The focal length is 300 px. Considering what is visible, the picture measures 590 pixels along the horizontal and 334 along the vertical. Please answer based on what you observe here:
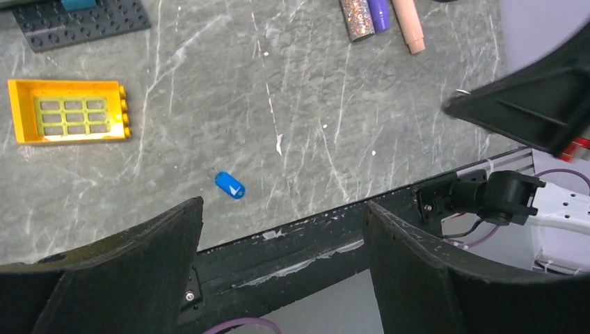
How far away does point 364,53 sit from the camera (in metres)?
0.519

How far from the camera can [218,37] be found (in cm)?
41.6

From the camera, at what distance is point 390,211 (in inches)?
21.40

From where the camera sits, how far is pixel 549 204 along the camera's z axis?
452 millimetres

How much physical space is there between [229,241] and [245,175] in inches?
3.85

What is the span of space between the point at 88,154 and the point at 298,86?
0.975 feet

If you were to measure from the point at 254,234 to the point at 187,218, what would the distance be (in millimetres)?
324

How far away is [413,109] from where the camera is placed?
22.33 inches

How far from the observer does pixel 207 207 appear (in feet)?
1.351

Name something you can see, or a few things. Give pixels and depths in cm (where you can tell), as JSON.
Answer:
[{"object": "yellow brick", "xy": [68, 110], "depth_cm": 34.3}, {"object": "keyring", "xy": [229, 185]}]

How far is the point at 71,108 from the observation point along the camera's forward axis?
1.129 feet

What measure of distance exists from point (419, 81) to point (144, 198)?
1.691ft

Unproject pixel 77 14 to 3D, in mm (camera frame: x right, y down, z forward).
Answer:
(-248, -176, 340)

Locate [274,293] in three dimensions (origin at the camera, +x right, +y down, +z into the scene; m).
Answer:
(-0.029, 0.186, 0.448)

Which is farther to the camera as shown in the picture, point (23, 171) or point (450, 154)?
point (450, 154)

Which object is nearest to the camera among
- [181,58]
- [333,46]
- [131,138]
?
[131,138]

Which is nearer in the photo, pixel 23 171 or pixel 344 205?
pixel 23 171

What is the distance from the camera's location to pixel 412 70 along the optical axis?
566 millimetres
